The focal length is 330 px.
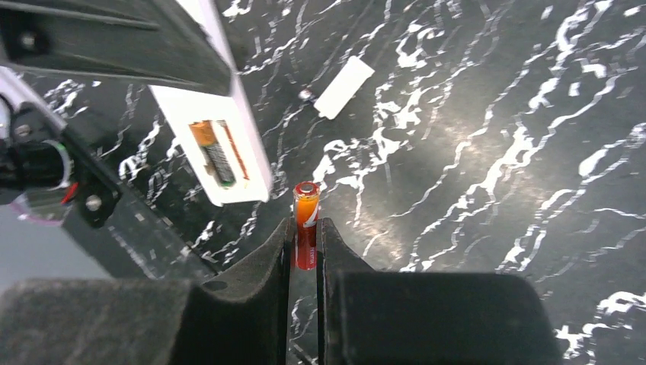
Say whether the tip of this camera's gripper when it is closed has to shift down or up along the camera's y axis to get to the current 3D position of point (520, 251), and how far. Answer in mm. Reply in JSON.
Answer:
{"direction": "down", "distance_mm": 43}

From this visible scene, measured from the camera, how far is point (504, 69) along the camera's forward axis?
291 mm

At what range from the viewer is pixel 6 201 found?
0.375 metres

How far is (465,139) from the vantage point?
12.05 inches

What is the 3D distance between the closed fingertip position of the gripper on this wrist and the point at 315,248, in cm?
1.2

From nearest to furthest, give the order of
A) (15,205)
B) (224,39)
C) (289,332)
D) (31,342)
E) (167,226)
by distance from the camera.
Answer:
(31,342), (224,39), (289,332), (167,226), (15,205)

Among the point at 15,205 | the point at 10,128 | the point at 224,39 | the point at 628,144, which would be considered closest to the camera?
the point at 224,39

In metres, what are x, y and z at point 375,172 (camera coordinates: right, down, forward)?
(0.052, -0.013, 0.333)

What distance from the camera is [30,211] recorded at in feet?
1.566

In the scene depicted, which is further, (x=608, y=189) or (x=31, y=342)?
(x=608, y=189)

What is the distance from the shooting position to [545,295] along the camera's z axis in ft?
0.992

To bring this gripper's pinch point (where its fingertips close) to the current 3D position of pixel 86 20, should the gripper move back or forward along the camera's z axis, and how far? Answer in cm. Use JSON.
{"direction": "back", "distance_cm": 2.9}

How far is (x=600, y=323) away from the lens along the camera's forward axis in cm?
29.3

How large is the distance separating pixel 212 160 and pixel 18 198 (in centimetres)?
49.2

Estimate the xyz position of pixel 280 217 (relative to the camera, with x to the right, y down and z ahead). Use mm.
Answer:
(-48, 36, 368)

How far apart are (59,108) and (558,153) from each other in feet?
1.923

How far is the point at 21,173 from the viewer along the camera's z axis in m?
0.377

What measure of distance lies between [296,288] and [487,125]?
0.848ft

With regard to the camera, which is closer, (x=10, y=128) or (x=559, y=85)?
(x=559, y=85)

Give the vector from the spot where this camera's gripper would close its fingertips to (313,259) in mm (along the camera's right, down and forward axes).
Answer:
(3, 17, 4)

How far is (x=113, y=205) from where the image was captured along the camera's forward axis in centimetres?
43.1

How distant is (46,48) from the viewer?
12.5cm

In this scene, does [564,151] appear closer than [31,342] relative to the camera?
No

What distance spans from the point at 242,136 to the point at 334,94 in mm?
180

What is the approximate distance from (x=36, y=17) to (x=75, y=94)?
1.264 feet

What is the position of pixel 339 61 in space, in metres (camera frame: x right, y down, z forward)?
(0.016, -0.125, 0.330)

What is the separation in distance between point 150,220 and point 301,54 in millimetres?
281
